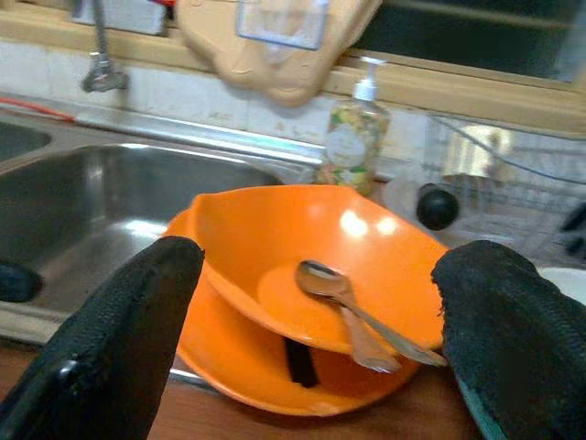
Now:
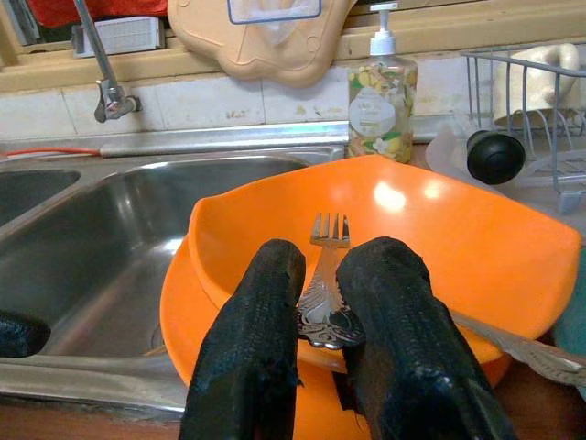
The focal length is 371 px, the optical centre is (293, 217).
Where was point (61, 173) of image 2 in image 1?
[33, 132]
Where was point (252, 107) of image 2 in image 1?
[236, 113]
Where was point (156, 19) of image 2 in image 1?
[162, 8]
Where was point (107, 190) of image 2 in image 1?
[80, 159]
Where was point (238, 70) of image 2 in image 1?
[231, 76]
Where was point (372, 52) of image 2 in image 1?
[356, 95]
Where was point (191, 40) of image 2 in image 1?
[193, 38]
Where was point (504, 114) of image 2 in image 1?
[451, 173]
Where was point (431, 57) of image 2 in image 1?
[402, 109]
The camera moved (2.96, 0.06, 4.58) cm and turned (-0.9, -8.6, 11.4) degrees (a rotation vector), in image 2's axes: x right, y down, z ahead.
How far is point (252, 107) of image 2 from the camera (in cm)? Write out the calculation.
Same point in image 1: (236, 113)
Lens distortion: small
With the camera's turn undone = (236, 113) rotated by (0.9, 8.6, -11.4) degrees = (272, 116)
Shift in x = 272 − 252 = 20 px
Pixels from centre = 272 − 293 = -21 px
Depth = (focal length × move right − pixels from centre × move ahead) / shift = (371 × 2.96 − (-21) × 4.58) / 20 = (1098.16 − (-96.18)) / 20 = 1194.34 / 20 = 59.7 cm
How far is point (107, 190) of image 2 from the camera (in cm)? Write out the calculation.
Same point in image 1: (80, 159)
Lens distortion: small
With the camera's turn undone = (80, 159) rotated by (0.9, 8.6, -11.4) degrees = (141, 192)
Shift in x = 141 − 107 = 34 px
Pixels from centre = 141 − 293 = -152 px
Depth = (focal length × move right − pixels from centre × move ahead) / shift = (371 × 2.96 − (-152) × 4.58) / 34 = (1098.16 − (-696.16)) / 34 = 1794.32 / 34 = 52.8 cm
